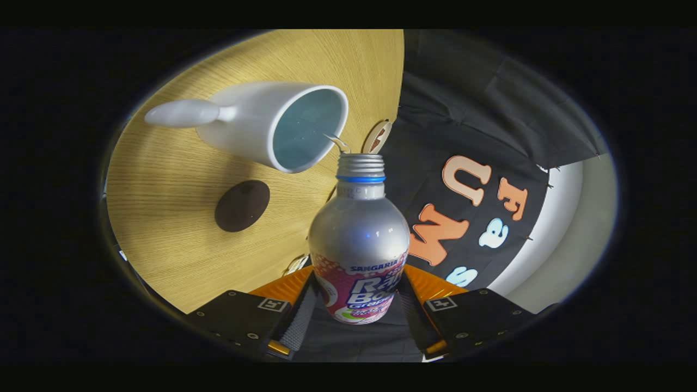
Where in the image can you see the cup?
[280, 125]

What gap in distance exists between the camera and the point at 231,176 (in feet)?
0.579

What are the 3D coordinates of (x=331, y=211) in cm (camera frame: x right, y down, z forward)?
(-1.3, 0.8, 10.1)

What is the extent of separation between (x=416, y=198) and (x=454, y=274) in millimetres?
543

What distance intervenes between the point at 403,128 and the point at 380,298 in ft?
2.915

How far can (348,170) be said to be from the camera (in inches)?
3.86

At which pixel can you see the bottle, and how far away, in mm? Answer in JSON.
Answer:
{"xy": [358, 245], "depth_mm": 91}

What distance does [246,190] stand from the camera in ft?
0.708

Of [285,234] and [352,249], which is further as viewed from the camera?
[285,234]

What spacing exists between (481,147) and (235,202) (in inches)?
42.74

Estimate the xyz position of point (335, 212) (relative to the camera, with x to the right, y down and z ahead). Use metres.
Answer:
(-0.011, 0.009, 0.100)

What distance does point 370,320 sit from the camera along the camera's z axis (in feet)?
0.408

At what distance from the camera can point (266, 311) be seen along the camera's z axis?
62 mm

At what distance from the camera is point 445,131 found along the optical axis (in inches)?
30.41

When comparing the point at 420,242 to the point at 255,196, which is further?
the point at 420,242

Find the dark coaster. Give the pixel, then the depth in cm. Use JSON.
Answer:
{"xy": [243, 206], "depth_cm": 22.4}

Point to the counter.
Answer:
(163, 184)

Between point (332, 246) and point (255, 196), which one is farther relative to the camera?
point (255, 196)

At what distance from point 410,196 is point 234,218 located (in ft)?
2.433

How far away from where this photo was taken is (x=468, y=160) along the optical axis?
750mm

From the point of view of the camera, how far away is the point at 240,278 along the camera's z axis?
287mm
